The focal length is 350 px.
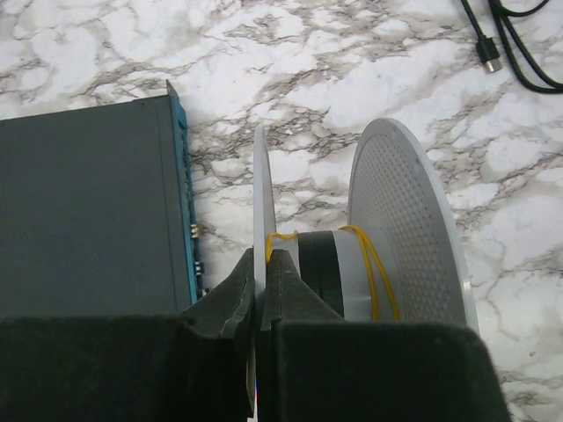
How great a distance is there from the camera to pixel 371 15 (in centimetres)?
42.9

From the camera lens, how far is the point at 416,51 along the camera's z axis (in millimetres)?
422

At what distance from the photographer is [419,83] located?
1.366ft

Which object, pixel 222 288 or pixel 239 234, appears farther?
pixel 239 234

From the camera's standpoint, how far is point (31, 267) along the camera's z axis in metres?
0.352

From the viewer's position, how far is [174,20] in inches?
17.02

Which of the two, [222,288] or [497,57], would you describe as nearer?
[222,288]

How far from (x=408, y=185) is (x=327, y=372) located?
0.418ft

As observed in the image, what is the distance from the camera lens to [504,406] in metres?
0.031

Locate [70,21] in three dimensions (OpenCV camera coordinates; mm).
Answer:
(-272, -247, 434)

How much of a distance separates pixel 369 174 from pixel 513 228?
0.297 m

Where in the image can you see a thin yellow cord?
(377, 264)

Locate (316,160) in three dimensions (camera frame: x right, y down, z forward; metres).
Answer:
(0.038, -0.065, 0.407)

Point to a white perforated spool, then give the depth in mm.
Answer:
[405,220], 150 mm

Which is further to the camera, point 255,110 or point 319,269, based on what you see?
point 255,110

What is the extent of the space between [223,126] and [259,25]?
139 mm

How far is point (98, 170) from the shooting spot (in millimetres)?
364

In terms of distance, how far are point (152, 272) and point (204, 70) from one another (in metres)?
0.251

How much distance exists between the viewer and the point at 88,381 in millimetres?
31
